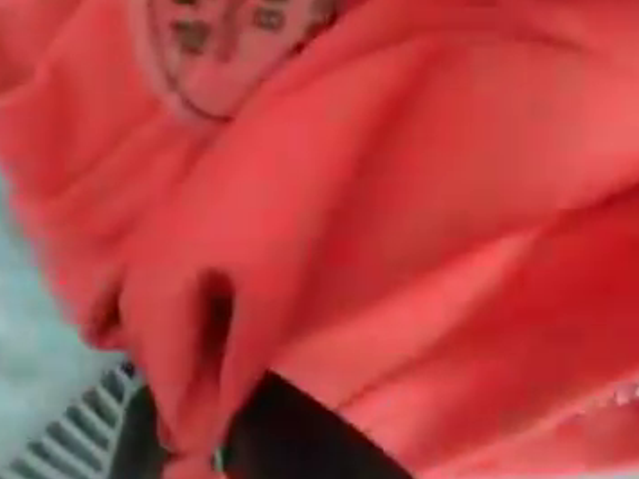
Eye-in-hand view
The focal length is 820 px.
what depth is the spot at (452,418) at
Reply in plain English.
Roughly 5.1 inches.

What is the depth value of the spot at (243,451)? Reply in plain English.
I'd estimate 4.3 inches.

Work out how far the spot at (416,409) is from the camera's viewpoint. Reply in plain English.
5.1 inches from the camera.

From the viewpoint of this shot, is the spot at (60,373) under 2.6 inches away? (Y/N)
N

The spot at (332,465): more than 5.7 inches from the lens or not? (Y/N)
N

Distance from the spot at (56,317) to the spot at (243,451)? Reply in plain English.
Roughly 1.8 inches.

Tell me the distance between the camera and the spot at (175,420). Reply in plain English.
Approximately 4.7 inches.

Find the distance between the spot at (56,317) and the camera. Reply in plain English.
5.3 inches, roughly.

